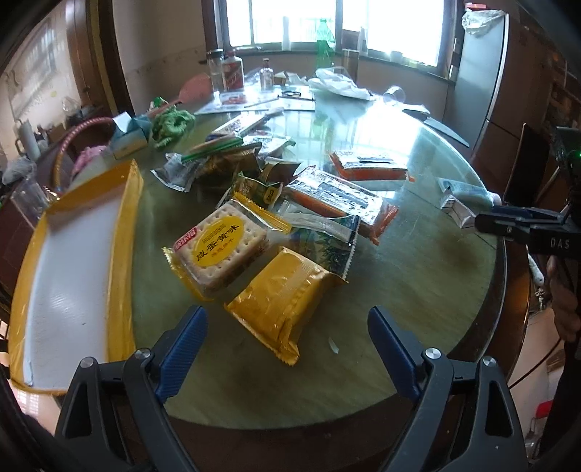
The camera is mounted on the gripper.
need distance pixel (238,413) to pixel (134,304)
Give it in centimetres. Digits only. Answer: 16.2
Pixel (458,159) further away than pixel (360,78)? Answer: Nope
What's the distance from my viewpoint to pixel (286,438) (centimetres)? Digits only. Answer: 13.4
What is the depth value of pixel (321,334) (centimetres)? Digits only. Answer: 19.4
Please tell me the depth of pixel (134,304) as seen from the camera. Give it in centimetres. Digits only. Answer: 20.4
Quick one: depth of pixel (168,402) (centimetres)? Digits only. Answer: 14.7
